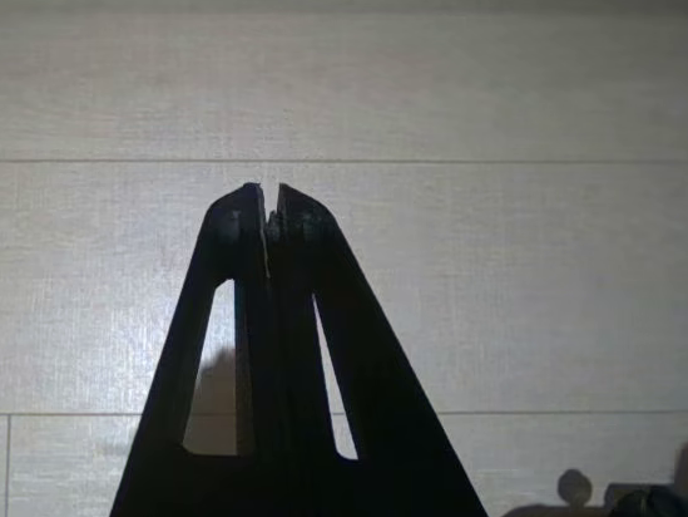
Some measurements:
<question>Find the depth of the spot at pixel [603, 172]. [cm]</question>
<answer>Its depth is about 69.9 cm.</answer>
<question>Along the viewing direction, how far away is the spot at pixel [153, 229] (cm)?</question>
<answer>62.0 cm.</answer>
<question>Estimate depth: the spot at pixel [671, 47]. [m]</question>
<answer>0.727 m from the camera.</answer>
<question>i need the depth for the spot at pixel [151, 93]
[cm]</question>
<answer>Its depth is about 63.7 cm.</answer>
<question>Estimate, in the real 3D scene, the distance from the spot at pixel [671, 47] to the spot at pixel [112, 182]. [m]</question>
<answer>Approximately 0.473 m.</answer>
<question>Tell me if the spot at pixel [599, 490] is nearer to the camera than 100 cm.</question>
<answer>yes</answer>
